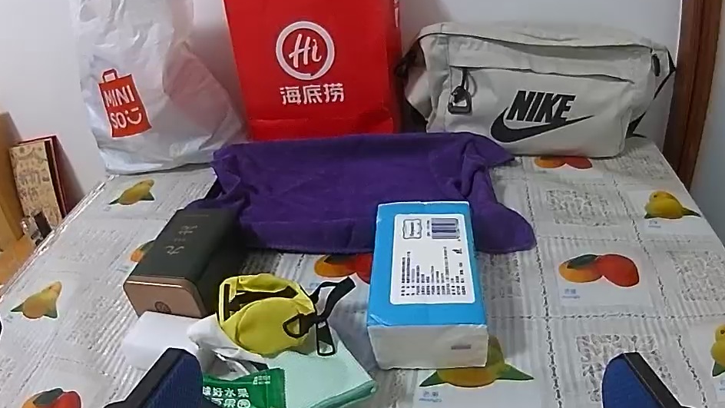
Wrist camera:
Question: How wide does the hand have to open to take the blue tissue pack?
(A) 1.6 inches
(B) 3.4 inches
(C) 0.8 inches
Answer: B

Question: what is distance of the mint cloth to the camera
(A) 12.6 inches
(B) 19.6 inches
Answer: A

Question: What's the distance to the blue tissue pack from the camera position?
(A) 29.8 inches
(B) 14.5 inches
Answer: B

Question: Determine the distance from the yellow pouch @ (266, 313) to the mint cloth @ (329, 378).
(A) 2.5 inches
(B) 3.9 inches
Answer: A

